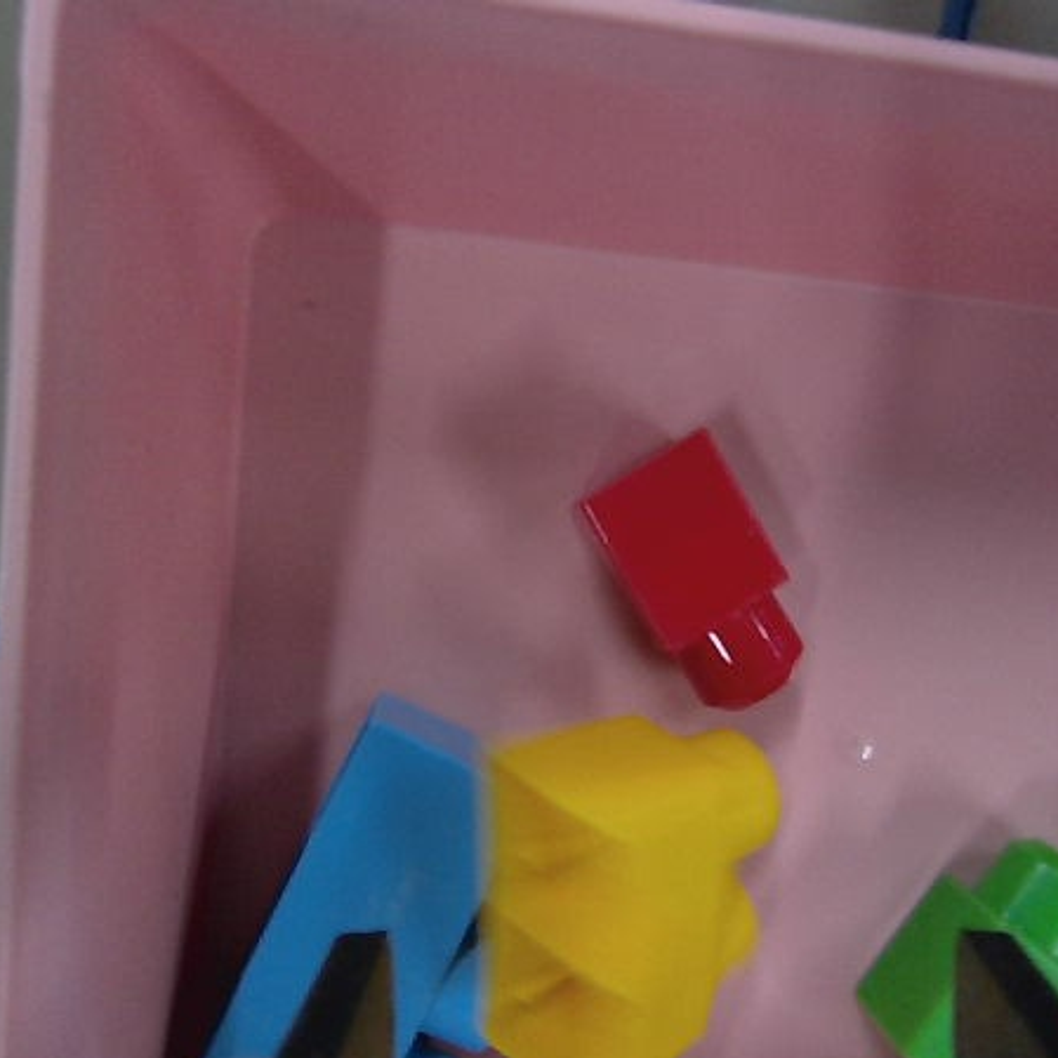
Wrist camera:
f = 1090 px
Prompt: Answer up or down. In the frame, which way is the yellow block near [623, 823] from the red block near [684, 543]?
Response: down

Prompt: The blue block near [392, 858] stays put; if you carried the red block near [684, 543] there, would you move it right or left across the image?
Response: left

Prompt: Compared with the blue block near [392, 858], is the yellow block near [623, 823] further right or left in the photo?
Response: right

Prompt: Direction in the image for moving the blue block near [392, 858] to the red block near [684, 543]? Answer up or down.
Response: up

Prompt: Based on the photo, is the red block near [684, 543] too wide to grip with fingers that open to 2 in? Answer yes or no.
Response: no

